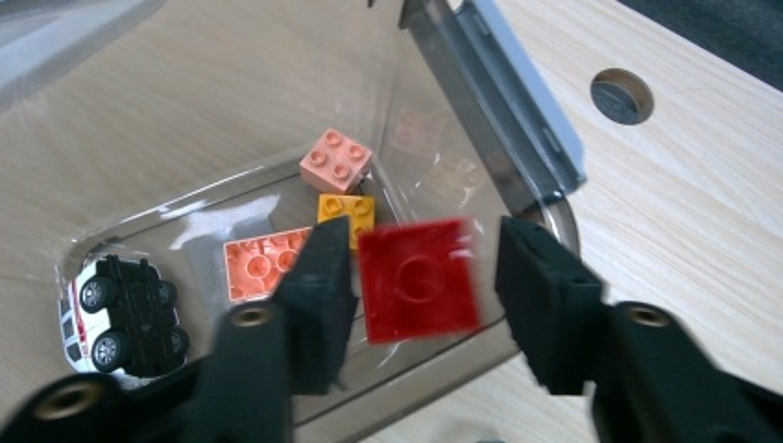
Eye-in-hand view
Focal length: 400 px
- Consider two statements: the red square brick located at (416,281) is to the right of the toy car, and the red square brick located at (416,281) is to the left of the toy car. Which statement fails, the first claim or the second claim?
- The second claim.
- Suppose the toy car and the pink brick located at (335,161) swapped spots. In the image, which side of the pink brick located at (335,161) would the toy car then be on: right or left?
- Right.
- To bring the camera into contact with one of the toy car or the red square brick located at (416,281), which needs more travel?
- The toy car.
